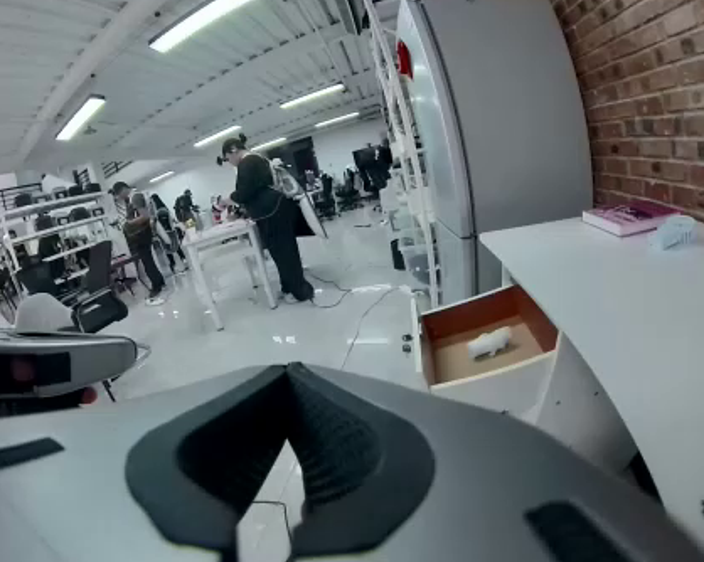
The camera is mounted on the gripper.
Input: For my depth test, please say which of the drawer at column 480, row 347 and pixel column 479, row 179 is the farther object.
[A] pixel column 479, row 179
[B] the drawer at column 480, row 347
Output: A
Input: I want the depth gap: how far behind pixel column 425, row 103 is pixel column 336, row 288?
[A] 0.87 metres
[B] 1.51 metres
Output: B
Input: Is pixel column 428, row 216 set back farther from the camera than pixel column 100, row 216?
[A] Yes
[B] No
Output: B
